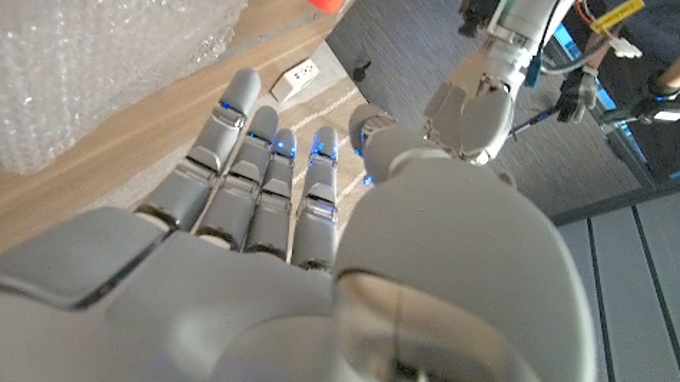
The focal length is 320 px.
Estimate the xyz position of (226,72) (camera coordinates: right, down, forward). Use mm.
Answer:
(-164, -158, 436)

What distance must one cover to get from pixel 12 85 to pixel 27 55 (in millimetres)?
24

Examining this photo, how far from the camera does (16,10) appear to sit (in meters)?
0.151

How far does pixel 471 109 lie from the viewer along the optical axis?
0.359 m

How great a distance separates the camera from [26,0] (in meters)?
0.151

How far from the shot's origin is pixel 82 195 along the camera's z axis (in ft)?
1.276

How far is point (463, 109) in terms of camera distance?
0.369 m

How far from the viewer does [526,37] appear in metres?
0.343

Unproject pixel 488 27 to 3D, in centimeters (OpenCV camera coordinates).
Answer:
(15.6, -16.1, 35.3)

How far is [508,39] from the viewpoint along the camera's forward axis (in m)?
0.346

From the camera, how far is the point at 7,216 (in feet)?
0.965

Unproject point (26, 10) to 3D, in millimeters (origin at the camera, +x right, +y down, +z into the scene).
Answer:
(-174, -93, 155)

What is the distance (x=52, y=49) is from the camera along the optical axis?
18.6cm
